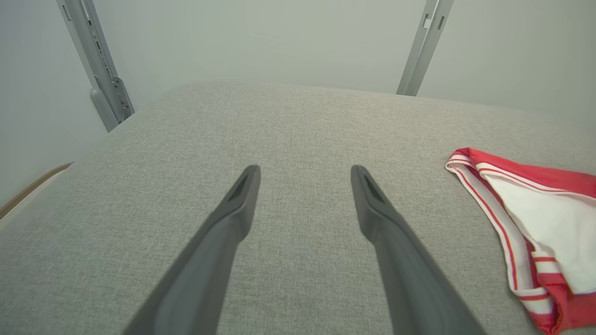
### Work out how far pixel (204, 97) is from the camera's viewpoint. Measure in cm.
39.7 centimeters

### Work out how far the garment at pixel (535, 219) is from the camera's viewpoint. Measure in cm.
20.2 centimeters

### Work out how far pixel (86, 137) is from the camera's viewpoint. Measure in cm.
64.1 centimeters

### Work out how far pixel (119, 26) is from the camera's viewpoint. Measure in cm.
67.3 centimeters

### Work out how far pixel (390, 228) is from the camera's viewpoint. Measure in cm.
7.2 centimeters

